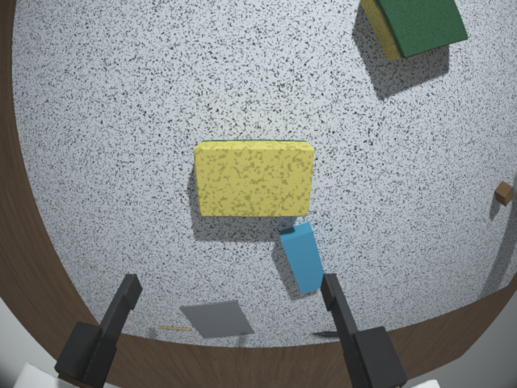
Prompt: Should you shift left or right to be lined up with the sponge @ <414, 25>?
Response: Going by the photo, right.

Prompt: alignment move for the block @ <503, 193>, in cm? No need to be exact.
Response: 39 centimetres right and 1 centimetre up, roughly.

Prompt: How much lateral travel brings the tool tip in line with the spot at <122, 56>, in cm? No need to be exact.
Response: Should be 11 centimetres left.

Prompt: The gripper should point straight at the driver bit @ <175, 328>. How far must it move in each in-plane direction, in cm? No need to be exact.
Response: Approximately 11 centimetres left and 24 centimetres down.

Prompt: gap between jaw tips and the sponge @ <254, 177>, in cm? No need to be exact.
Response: Roughly 10 centimetres.

